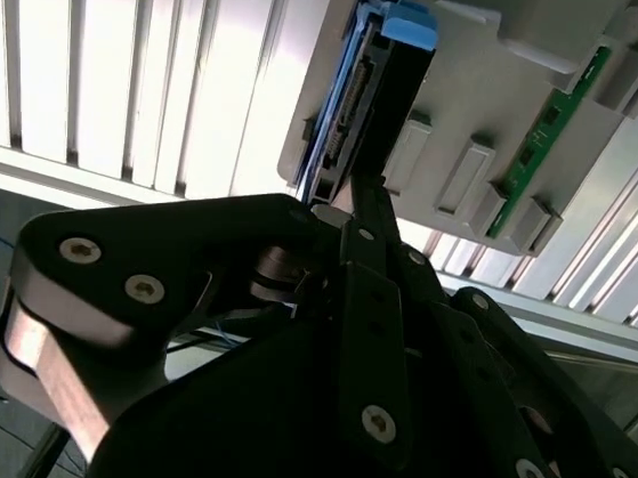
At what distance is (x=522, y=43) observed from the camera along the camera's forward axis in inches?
5.74

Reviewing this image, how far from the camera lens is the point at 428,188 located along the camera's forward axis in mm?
322

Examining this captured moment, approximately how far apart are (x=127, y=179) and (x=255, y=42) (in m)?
0.14

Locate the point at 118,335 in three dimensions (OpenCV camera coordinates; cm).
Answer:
(-3.2, 1.5, 7.2)

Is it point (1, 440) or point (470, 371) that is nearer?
point (470, 371)

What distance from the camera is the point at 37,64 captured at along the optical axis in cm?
29.7

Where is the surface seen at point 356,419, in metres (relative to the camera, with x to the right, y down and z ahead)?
(0.005, 0.026, 0.065)

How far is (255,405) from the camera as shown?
69 mm

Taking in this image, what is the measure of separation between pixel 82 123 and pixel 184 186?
80 mm

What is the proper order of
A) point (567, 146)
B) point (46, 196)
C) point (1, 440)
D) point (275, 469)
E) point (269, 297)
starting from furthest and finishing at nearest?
point (1, 440) > point (46, 196) > point (567, 146) > point (269, 297) > point (275, 469)

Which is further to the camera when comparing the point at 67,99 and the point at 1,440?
the point at 1,440

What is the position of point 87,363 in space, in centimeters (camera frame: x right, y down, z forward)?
(-3.7, 2.0, 7.3)

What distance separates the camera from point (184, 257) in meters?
0.09

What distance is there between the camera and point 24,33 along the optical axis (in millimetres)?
287

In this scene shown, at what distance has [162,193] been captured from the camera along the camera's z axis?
344 millimetres

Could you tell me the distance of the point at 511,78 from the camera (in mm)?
281

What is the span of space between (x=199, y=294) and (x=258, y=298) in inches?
0.89

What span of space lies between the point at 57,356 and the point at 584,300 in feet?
1.34

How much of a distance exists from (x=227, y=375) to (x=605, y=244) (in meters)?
0.37

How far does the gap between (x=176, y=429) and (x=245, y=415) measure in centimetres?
1.0

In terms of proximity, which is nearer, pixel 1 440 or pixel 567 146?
pixel 567 146

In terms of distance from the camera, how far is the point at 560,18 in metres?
0.14

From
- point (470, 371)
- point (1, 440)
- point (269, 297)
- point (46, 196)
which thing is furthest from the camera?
point (1, 440)
